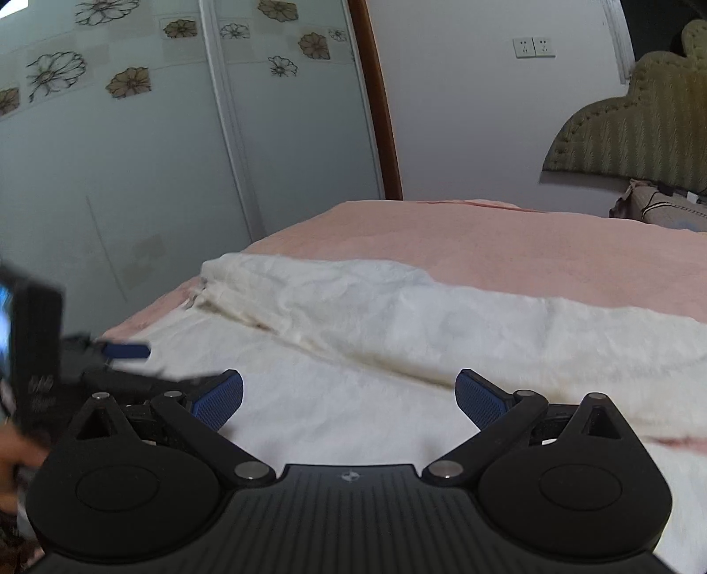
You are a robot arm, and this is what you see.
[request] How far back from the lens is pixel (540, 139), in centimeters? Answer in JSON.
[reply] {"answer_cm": 102.7}
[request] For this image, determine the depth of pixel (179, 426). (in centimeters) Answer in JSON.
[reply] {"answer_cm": 7.0}
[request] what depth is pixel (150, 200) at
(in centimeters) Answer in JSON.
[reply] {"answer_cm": 70.1}
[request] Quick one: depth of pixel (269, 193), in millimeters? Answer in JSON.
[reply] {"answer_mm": 1068}
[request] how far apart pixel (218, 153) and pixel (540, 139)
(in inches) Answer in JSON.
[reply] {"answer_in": 45.3}
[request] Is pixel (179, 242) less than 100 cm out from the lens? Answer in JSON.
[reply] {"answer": true}
